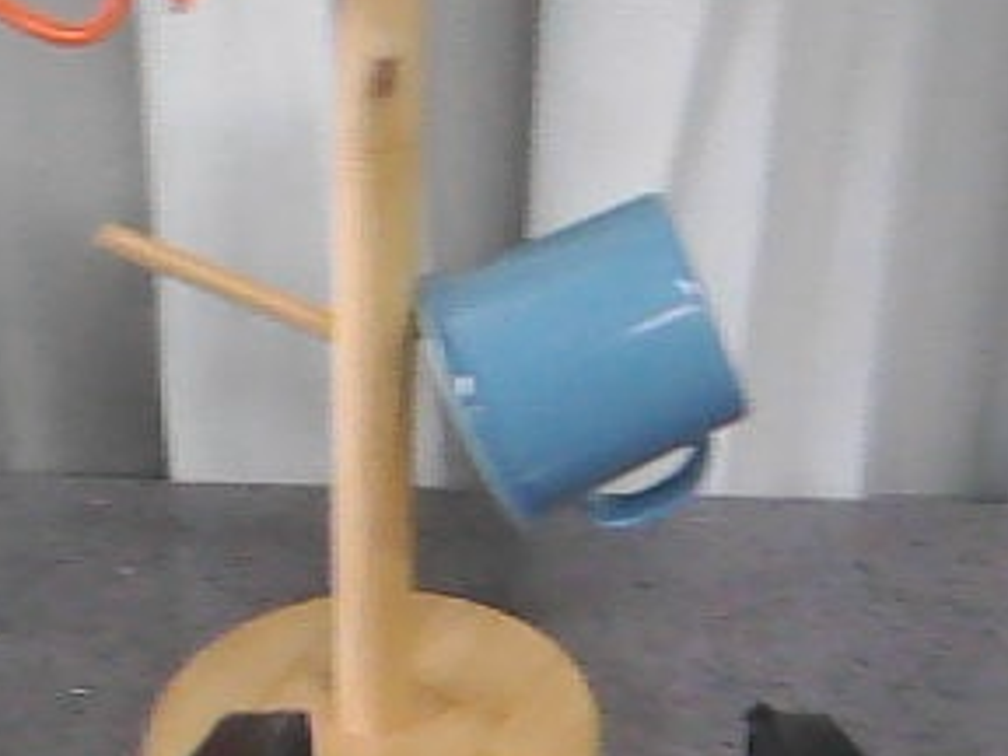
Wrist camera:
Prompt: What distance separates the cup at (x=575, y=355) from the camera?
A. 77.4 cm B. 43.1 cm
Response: B. 43.1 cm

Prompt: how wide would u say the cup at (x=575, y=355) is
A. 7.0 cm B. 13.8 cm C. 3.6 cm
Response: A. 7.0 cm

